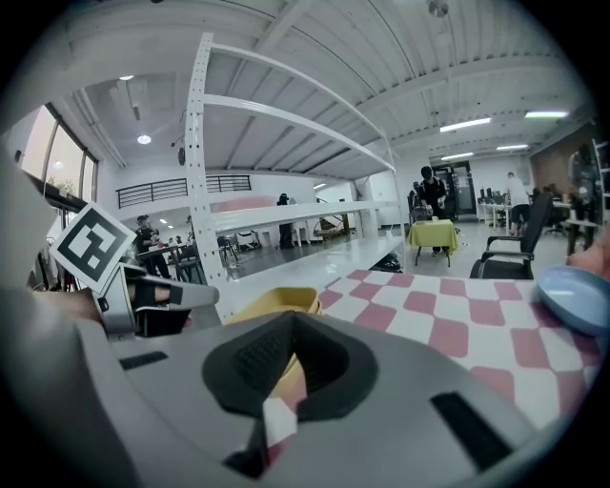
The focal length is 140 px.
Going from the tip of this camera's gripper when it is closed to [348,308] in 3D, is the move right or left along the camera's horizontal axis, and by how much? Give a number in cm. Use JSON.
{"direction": "right", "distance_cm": 12.0}

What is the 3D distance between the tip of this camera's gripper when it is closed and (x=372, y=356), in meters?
0.069

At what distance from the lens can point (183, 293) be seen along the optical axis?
12.7cm

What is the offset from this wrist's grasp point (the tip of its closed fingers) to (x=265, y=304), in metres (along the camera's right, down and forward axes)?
(-0.056, 0.065, 0.155)

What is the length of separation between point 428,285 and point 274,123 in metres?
0.823

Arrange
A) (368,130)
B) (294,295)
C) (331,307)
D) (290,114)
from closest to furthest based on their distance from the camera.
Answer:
1. (294,295)
2. (331,307)
3. (290,114)
4. (368,130)

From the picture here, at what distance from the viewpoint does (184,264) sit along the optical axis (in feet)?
6.058

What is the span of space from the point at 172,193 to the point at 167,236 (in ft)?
5.013

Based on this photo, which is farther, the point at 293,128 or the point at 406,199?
the point at 406,199

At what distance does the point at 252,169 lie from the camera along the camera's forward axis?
3.230 feet

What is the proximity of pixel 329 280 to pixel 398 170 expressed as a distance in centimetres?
505.8

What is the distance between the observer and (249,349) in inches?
2.44

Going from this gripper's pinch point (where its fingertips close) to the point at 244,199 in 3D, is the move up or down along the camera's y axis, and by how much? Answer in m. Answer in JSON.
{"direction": "up", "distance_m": 0.186}

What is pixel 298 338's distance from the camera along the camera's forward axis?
0.315ft

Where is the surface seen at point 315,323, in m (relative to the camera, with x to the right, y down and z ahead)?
(0.012, 0.053, 0.088)

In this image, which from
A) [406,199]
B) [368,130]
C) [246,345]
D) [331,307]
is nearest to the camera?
[246,345]

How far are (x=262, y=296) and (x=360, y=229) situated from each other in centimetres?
201.1

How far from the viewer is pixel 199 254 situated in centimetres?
32.7

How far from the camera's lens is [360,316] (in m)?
0.258

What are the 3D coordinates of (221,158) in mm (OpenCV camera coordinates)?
(-464, -514, 739)

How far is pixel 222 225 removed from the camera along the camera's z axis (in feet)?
1.183

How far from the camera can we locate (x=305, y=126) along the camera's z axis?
56.0cm

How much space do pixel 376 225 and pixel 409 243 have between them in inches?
26.17

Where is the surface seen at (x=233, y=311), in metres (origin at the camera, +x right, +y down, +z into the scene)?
(-0.188, 0.196, 0.372)

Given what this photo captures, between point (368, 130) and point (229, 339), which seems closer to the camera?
point (229, 339)

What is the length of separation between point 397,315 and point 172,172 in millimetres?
6467

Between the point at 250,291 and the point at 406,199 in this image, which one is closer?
the point at 250,291
